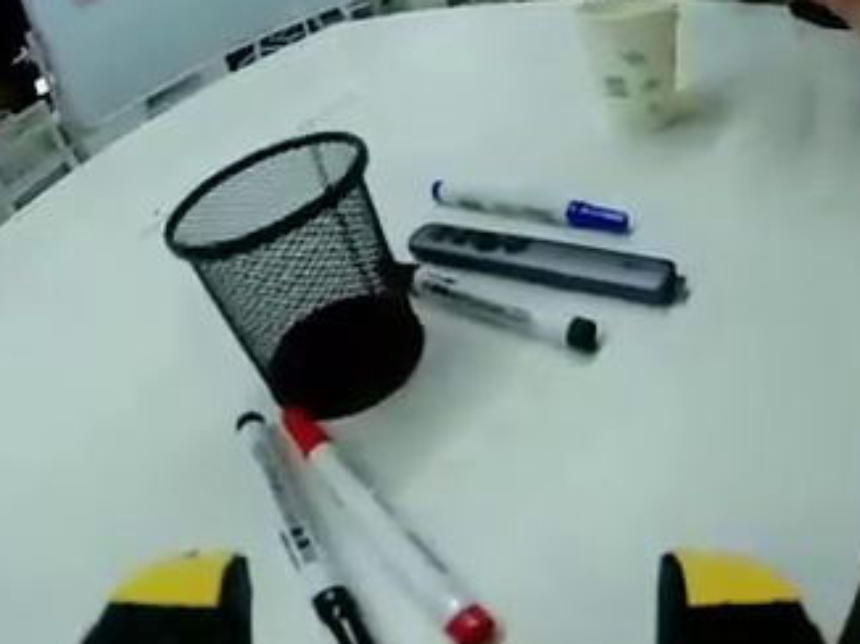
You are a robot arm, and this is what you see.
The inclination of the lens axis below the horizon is 39°.
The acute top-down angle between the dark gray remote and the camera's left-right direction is 33°.
